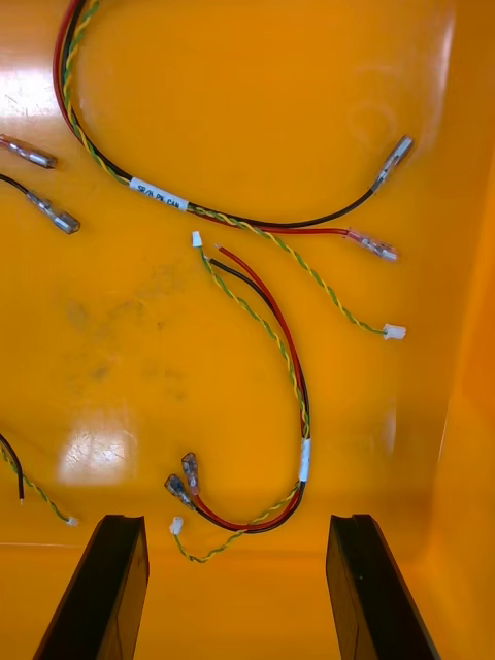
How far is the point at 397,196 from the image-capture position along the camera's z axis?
156mm

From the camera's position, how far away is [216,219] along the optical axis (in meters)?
0.161

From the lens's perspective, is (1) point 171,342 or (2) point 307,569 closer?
(1) point 171,342

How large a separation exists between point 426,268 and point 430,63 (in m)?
0.073

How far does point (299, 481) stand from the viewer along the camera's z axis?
0.662 feet

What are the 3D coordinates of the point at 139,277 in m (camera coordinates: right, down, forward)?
(-0.042, -0.022, 0.172)

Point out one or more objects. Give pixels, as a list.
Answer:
- cable [304, 459]

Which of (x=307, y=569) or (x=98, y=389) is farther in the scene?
(x=307, y=569)

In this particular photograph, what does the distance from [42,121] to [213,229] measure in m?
0.076

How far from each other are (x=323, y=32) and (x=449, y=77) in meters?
0.047

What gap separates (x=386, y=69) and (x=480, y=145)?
1.76 inches

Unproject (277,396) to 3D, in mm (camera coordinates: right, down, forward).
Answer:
(18, 31, 189)

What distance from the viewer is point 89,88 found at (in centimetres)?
14.8

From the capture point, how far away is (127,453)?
20.3cm

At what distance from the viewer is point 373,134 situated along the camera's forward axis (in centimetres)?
15.0

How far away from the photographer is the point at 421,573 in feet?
0.685

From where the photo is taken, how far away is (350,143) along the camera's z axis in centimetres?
15.1

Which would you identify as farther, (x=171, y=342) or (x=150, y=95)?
(x=171, y=342)
